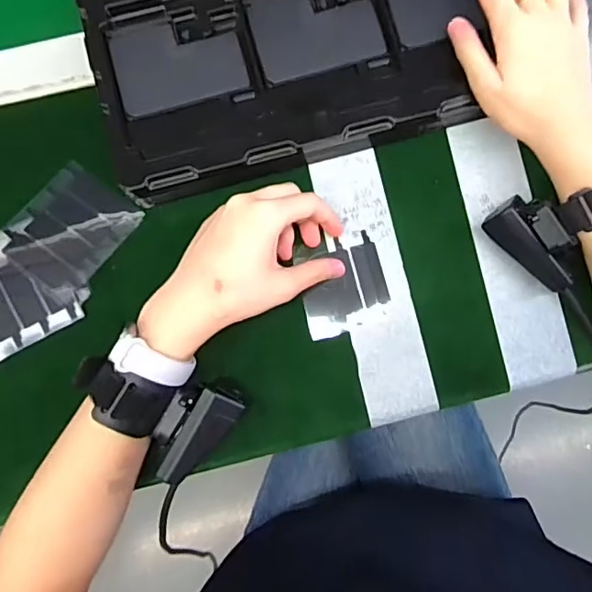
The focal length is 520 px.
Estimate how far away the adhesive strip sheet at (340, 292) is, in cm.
39.0
